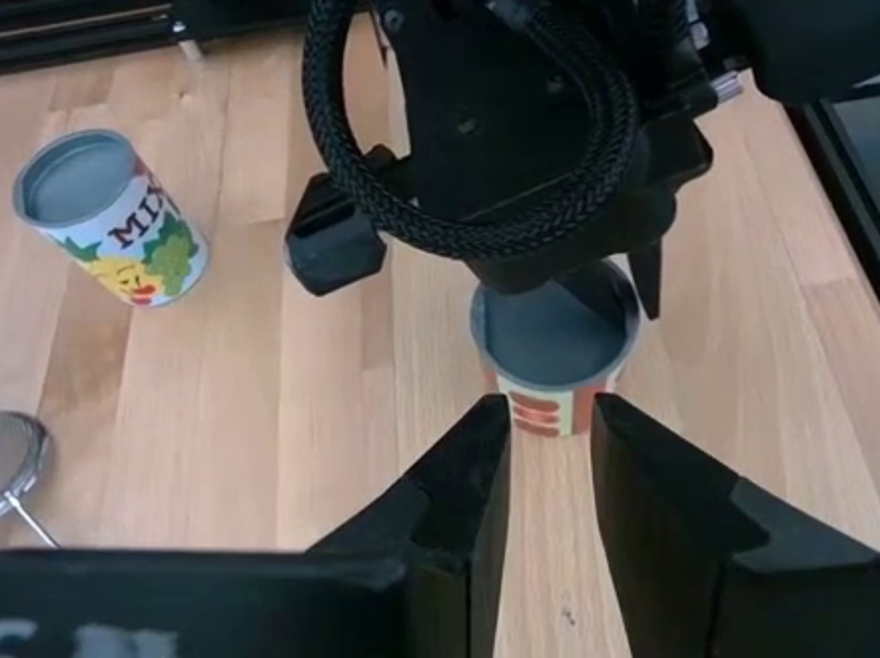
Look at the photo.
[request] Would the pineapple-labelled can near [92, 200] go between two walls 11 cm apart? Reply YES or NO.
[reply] YES.
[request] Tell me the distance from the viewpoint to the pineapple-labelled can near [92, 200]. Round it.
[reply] 33 cm.
